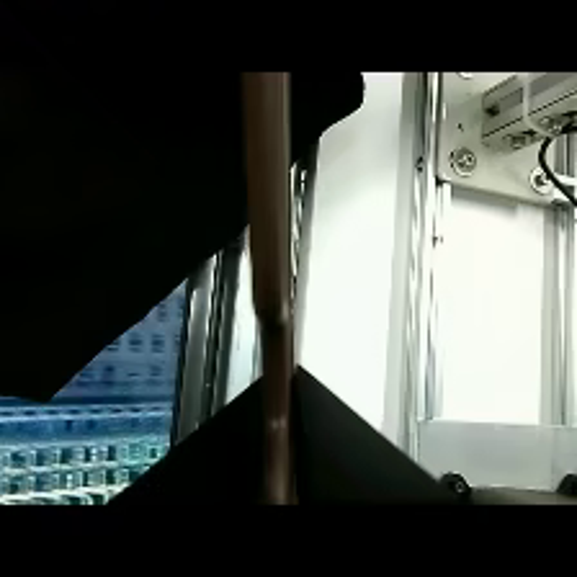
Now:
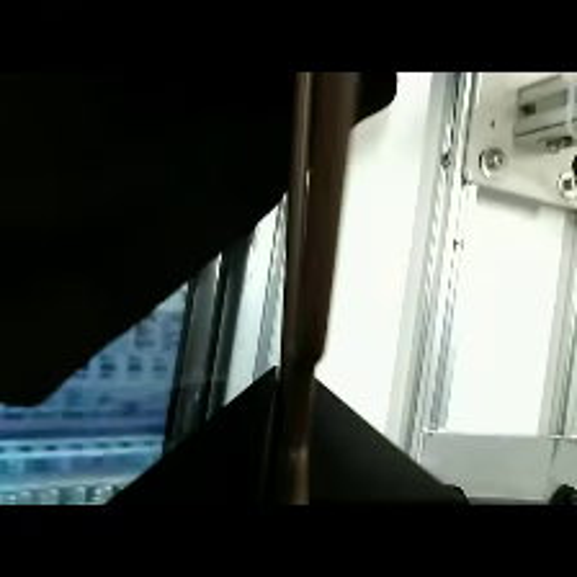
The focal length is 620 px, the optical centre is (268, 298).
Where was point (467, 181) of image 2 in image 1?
[441, 181]
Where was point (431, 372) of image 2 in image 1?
[421, 366]
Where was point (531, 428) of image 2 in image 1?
[532, 418]
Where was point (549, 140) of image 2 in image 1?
[513, 136]
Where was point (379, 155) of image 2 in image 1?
[355, 162]
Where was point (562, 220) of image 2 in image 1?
[541, 217]
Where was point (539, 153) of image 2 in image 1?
[508, 151]
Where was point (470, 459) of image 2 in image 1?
[469, 449]
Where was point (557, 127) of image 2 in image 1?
[517, 122]
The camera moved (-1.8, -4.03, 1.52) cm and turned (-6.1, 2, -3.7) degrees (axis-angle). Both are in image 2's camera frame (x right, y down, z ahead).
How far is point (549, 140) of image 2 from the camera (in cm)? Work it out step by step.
In image 1: (513, 136)
Lens distortion: small
Corrected for the turn = (513, 136) rotated by (6.1, -2, 3.7) degrees = (508, 82)
Parallax in y = 82 - 140 = -58 px
Pixels from centre = 82 - 298 = -216 px
Depth = (focal length * move down - pixels from centre * move ahead) / parallax = (620 * (-4.03) - (-216) * 1.52) / (-58) = (-2498.6 - (-328.32)) / (-58) = -2170.28 / (-58) = 37.4 cm
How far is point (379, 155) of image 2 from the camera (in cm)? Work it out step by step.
In image 1: (355, 162)
Lens distortion: small
Corrected for the turn = (355, 162) rotated by (6.1, -2, 3.7) degrees = (346, 97)
Parallax in y = 97 - 155 = -58 px
Pixels from centre = 97 - 298 = -201 px
Depth = (focal length * move down - pixels from centre * move ahead) / parallax = (620 * (-4.03) - (-201) * 1.52) / (-58) = (-2498.6 - (-305.52)) / (-58) = -2193.08 / (-58) = 37.8 cm
